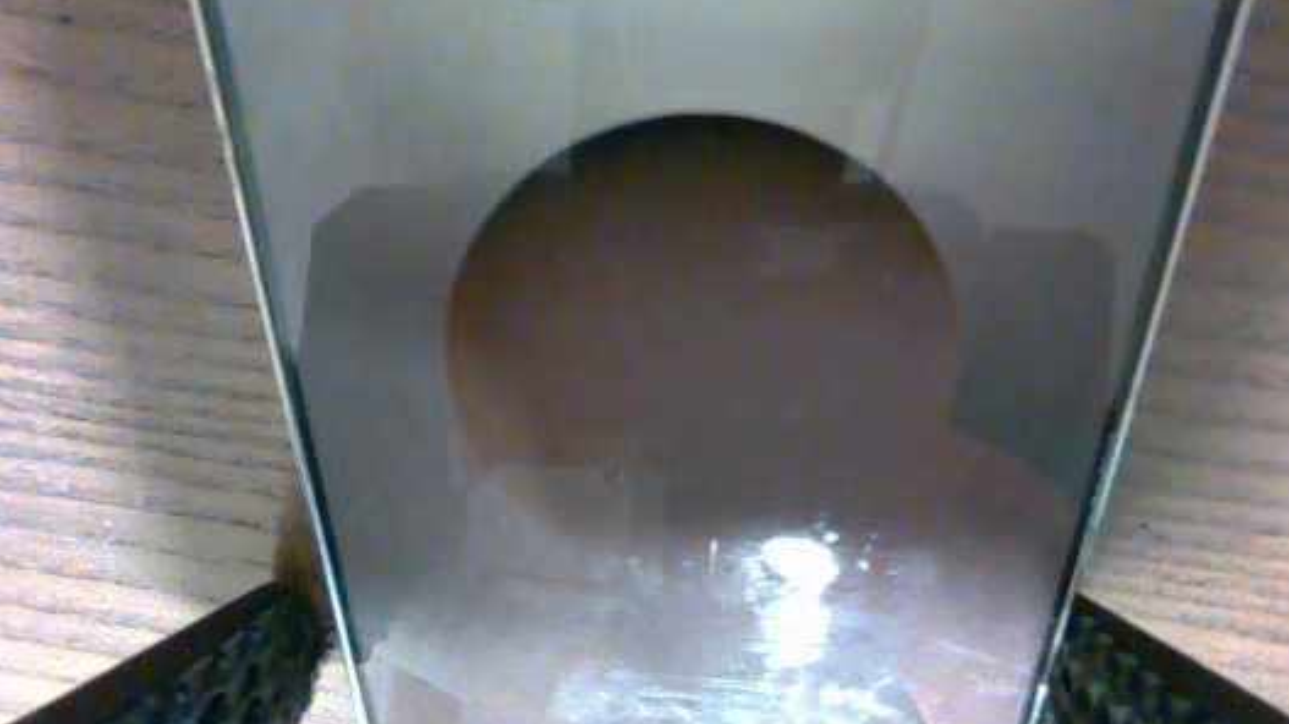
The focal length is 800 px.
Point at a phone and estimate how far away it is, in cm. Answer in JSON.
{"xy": [715, 182], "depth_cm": 7.2}
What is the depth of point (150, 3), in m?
0.07
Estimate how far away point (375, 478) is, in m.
0.09
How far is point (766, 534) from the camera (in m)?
0.09
